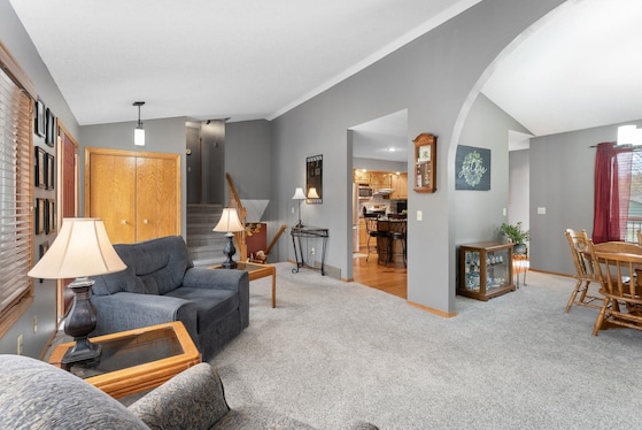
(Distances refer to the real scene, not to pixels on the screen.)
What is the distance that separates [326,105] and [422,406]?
15.5 ft

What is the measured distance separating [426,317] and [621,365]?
60.4 inches

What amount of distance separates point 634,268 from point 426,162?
2038 mm

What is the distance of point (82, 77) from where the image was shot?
10.8ft

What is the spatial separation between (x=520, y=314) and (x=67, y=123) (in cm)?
555

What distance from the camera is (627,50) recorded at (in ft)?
12.4

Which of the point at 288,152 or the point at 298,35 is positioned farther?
the point at 288,152

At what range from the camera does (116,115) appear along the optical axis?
15.6 feet

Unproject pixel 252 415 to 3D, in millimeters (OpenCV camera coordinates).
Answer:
(-263, 763, 1261)

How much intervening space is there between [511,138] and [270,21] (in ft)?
16.5

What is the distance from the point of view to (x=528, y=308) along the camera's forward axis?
3989mm

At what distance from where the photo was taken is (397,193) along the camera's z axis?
401 inches

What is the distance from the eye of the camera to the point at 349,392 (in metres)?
2.17

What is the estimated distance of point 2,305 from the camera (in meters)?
1.79

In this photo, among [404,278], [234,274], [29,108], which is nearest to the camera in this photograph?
[29,108]

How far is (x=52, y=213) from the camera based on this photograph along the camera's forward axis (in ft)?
9.80

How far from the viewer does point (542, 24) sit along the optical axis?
9.56 ft

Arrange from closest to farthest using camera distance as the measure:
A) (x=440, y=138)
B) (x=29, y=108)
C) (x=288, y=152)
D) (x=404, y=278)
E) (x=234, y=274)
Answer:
1. (x=29, y=108)
2. (x=234, y=274)
3. (x=440, y=138)
4. (x=404, y=278)
5. (x=288, y=152)

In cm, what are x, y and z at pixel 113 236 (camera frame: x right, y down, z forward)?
(-314, 32, 503)

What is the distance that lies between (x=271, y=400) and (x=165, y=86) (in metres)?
3.68

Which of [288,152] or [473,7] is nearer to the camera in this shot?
[473,7]

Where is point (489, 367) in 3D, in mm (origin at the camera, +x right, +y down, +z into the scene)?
(1257, 1138, 2539)

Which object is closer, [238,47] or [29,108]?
[29,108]
